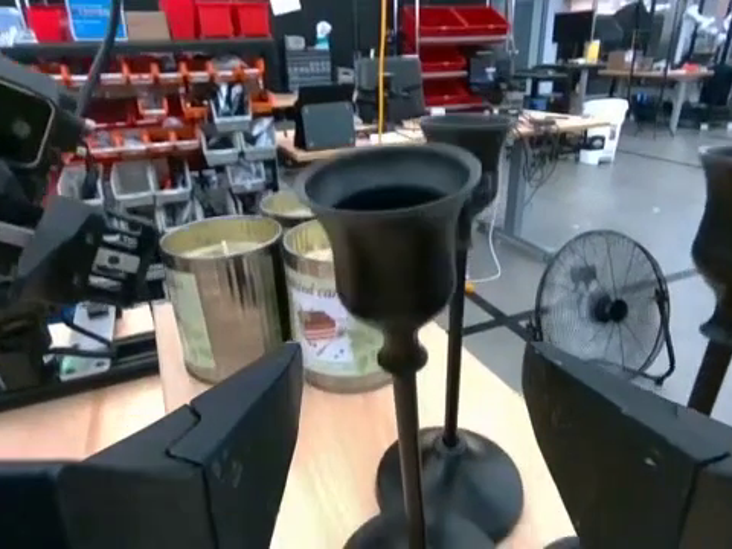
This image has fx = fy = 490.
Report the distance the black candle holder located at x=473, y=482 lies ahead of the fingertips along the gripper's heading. Approx. 75 millimeters
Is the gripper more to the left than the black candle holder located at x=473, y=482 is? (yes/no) Yes
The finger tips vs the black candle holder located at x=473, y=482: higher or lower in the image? Higher
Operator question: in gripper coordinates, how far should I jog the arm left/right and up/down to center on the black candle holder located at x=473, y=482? Right by 38 millimeters, down by 105 millimeters
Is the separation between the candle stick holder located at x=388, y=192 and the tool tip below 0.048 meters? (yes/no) Yes
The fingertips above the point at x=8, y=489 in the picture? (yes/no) Yes
